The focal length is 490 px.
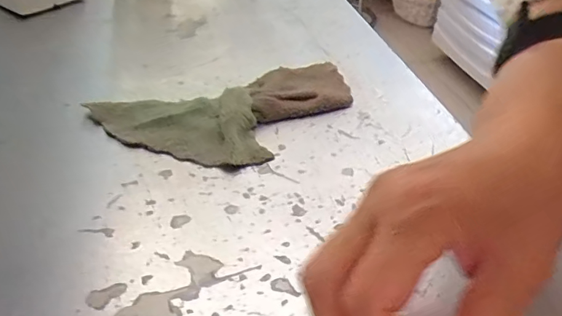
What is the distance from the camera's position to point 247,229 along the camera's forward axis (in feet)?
1.02

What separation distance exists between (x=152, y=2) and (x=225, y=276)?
0.45m

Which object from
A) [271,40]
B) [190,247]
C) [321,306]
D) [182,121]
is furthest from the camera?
[271,40]

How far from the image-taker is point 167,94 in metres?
0.45

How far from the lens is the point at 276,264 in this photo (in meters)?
0.29

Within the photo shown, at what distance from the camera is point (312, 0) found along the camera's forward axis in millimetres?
660

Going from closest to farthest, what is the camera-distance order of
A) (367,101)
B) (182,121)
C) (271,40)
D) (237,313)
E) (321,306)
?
1. (321,306)
2. (237,313)
3. (182,121)
4. (367,101)
5. (271,40)

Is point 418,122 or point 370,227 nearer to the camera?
point 370,227

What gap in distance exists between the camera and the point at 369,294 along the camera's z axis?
0.17m

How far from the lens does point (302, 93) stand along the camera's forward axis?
16.84 inches

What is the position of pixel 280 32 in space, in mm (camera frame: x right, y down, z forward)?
(-1, -140, 545)

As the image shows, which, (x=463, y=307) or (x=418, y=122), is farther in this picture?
(x=418, y=122)

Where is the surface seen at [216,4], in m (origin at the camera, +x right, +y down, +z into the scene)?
(-0.081, -0.194, 0.614)

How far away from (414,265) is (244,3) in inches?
20.25

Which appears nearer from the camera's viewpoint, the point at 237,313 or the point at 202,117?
the point at 237,313

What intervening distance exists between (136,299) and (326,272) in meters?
0.12

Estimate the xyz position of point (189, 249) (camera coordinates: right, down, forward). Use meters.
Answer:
(-0.055, 0.055, 0.295)

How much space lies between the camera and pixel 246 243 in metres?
0.30

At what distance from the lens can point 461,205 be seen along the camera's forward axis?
17.9cm

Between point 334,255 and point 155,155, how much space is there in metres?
0.21

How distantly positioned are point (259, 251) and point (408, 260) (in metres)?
0.14

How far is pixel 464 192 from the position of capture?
18.1 centimetres

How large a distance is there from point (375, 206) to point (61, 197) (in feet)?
0.75
